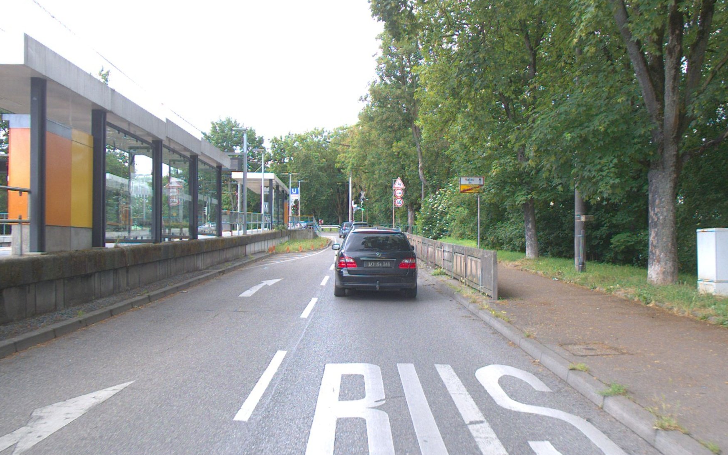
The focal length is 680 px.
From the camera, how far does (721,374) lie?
6286 millimetres

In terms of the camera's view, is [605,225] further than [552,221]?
No

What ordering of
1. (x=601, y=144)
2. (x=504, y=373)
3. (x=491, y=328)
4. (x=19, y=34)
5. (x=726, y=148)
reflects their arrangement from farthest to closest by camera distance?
(x=726, y=148), (x=601, y=144), (x=491, y=328), (x=19, y=34), (x=504, y=373)

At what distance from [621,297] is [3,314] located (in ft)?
33.4

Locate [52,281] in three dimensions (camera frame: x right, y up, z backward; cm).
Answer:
(-445, -73, -975)

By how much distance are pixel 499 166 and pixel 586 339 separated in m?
14.1

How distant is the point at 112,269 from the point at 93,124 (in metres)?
3.11

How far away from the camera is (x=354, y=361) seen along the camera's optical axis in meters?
7.81

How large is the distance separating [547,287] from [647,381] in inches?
351

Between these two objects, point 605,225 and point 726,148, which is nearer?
point 726,148

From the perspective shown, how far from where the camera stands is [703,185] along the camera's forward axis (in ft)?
53.7

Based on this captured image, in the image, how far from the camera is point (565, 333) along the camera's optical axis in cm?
894

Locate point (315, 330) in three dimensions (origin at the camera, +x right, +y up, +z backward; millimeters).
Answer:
(-727, -1464, -10061)

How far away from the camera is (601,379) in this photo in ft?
20.9

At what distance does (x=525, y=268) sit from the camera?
20.4 meters

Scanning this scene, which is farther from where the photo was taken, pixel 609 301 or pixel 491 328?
pixel 609 301

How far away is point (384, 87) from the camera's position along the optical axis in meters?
45.4

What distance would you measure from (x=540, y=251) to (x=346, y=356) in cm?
1575

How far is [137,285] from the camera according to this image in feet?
45.4

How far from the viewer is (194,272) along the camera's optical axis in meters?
18.6

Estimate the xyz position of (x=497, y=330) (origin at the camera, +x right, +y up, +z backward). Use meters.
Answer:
(2.02, -1.48, -10.14)

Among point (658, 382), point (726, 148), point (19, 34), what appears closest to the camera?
point (658, 382)

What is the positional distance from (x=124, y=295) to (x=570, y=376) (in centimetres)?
880
